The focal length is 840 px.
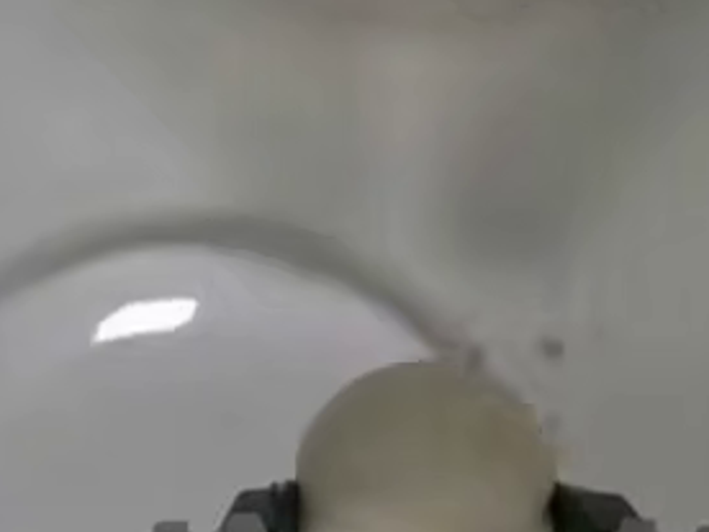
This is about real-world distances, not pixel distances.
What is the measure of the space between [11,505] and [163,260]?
5.03 inches

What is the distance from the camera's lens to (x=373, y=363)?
0.407 m

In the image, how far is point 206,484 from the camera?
390mm

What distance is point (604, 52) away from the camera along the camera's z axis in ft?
1.497

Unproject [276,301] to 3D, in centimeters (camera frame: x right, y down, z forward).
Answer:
(-3.7, 1.7, 40.2)

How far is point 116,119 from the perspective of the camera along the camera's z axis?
1.340 feet

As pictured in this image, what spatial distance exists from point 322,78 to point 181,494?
21.3 centimetres

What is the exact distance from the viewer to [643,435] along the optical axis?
431mm

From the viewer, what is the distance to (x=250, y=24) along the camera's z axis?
0.426 meters

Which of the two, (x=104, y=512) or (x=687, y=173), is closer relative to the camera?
(x=104, y=512)

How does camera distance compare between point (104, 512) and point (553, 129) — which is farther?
point (553, 129)

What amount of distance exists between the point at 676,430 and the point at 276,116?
26.4 cm

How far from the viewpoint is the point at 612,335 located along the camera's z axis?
0.436m

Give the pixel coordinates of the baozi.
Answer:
(422,471)

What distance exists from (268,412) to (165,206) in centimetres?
10.9

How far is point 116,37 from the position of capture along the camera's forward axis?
1.358 feet

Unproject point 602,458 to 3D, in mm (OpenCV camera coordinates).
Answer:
(128, 100, 426)
